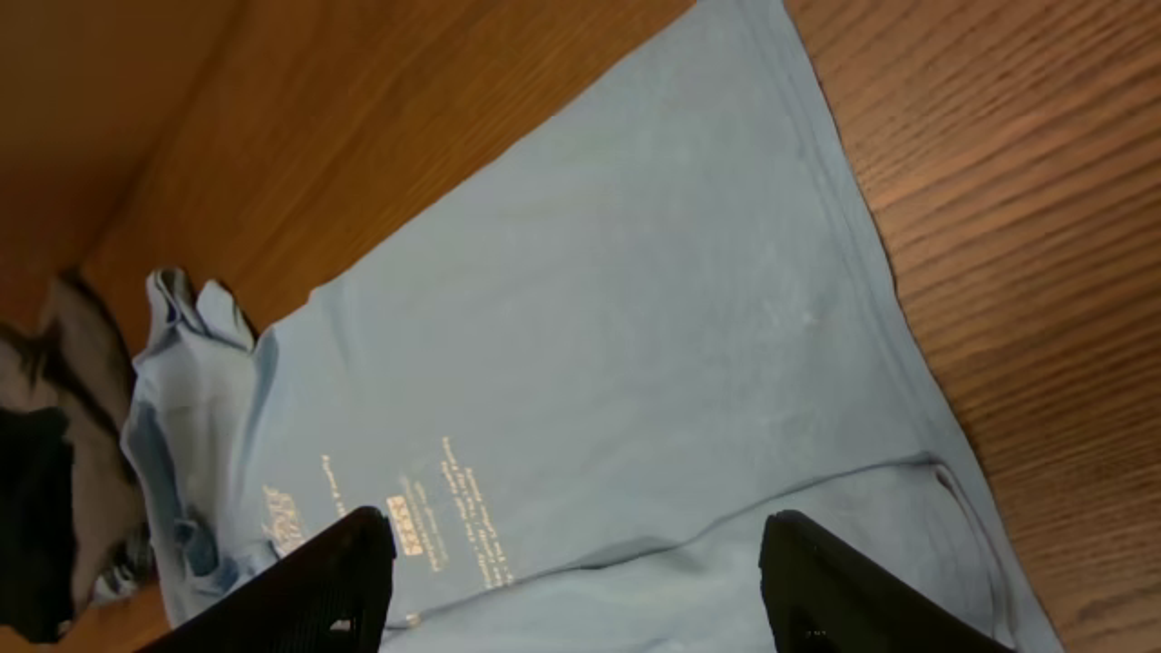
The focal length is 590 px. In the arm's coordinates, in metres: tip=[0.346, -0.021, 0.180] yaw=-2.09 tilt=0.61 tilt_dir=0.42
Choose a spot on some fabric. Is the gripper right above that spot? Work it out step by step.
Fabric: pixel (610, 360)
Spot straight below the gripper: (789, 374)
Gap right in the image ≈ -0.088 m
Gap up in the image ≈ -0.001 m
Image right, in the arm's axes = (cos(yaw), sin(yaw)) = (cos(-2.09), sin(-2.09)) = (-0.496, -0.868)
Image up, in the arm's axes = (-sin(yaw), cos(yaw)) = (0.868, -0.496)
Move = gap right * image right + gap up * image up = -0.088 * (-0.496, -0.868) + (-0.001) * (0.868, -0.496) = (0.043, 0.077) m
New position = tip + move = (0.346, -0.021) + (0.043, 0.077) = (0.389, 0.056) m
Distance to move = sqrt(0.043^2 + 0.077^2) = 0.088 m
Lined up (within 0.02 m)? 0.088 >= 0.02, so no
